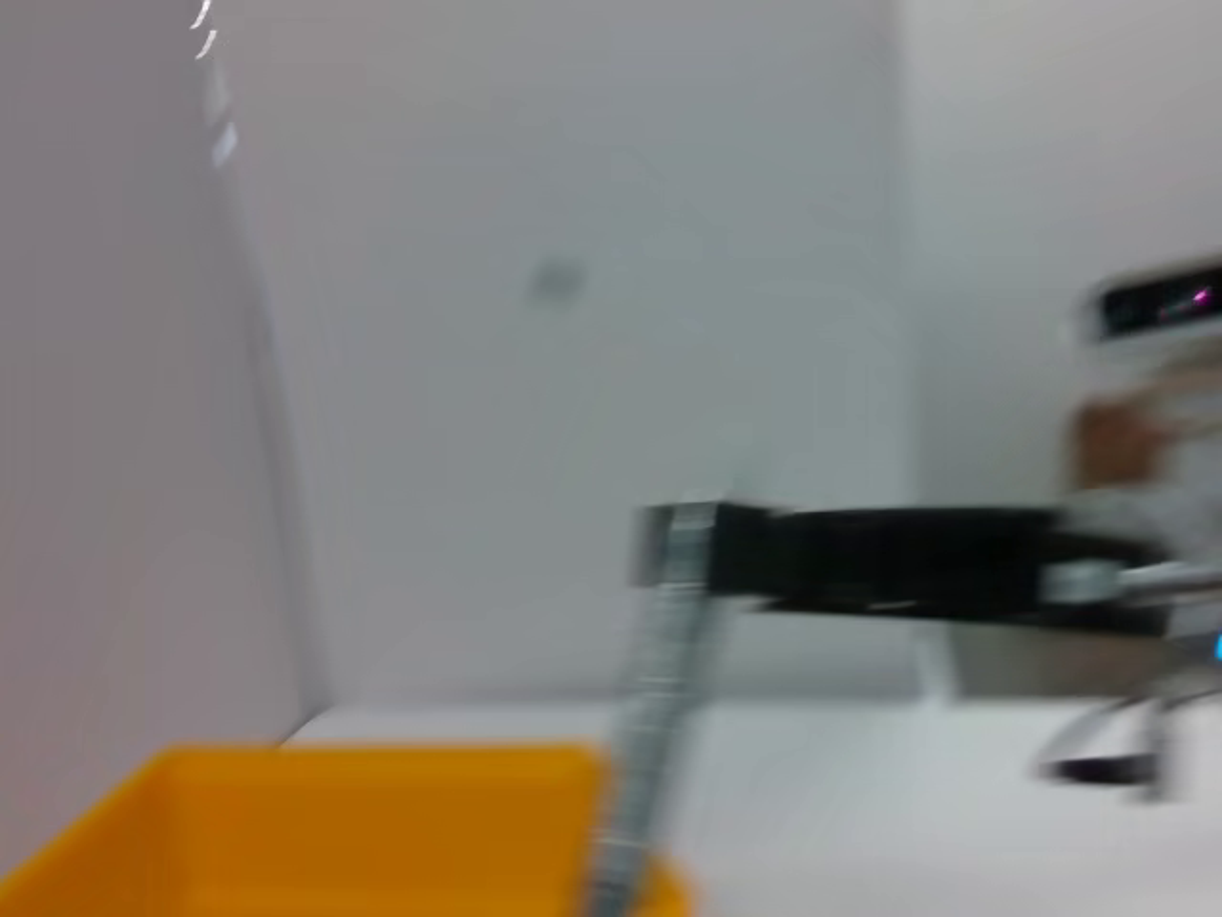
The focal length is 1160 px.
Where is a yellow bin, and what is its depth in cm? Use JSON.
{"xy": [218, 831], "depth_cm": 47.1}
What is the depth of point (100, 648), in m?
0.581
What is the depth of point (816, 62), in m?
0.625
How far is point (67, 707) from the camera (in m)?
0.558
